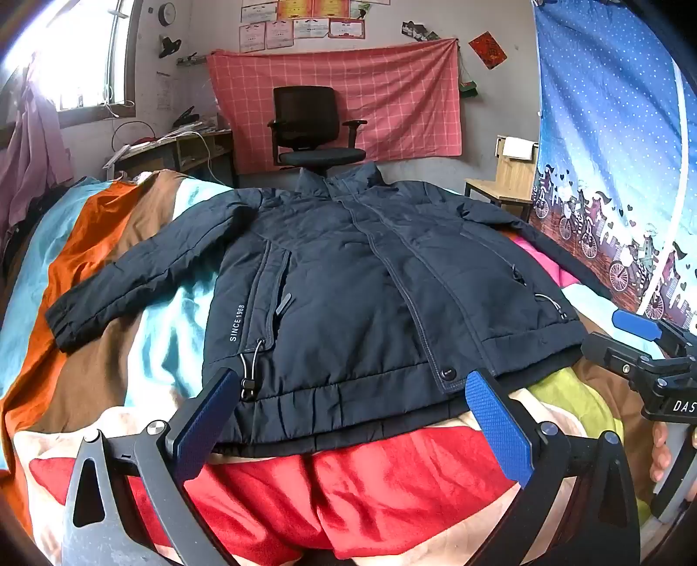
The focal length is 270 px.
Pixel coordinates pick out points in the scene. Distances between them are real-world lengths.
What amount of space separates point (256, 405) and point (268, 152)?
6.353 ft

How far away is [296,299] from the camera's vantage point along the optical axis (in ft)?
0.825

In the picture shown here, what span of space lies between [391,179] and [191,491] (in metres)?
2.238

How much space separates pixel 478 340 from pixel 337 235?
238 mm

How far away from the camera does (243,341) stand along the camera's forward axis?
21.7 centimetres

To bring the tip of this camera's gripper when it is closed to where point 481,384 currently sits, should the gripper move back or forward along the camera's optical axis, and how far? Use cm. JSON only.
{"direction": "back", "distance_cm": 3.4}

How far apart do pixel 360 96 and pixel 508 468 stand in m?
2.154

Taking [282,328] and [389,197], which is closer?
[282,328]

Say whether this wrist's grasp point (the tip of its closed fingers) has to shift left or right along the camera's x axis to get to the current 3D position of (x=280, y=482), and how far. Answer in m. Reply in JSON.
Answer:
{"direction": "left", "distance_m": 0.049}

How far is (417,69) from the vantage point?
1.496 metres

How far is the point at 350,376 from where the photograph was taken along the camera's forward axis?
0.642 feet

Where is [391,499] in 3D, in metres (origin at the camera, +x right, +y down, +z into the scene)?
(0.029, 0.141, 0.141)

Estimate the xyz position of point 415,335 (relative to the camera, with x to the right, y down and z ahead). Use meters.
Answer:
(0.056, 0.036, 0.219)

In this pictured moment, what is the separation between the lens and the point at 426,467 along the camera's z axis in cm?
15.9

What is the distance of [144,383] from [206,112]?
6.776 ft

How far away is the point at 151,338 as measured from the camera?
0.240 m

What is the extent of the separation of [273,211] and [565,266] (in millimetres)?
564

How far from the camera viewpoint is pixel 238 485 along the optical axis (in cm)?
14.3

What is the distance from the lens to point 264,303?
0.829 ft

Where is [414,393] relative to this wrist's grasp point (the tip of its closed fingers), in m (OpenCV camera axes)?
(0.050, 0.042, 0.060)

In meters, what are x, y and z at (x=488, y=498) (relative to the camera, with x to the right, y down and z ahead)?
(0.101, 0.150, 0.131)

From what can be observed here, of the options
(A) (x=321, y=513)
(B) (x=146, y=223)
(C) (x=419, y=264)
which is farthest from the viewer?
(B) (x=146, y=223)

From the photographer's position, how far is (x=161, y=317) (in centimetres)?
27.1

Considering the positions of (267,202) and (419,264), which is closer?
(419,264)

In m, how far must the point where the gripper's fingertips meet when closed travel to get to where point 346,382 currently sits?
0.070

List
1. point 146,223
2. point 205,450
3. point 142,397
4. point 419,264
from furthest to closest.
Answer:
1. point 146,223
2. point 419,264
3. point 142,397
4. point 205,450

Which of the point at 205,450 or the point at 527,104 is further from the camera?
the point at 527,104
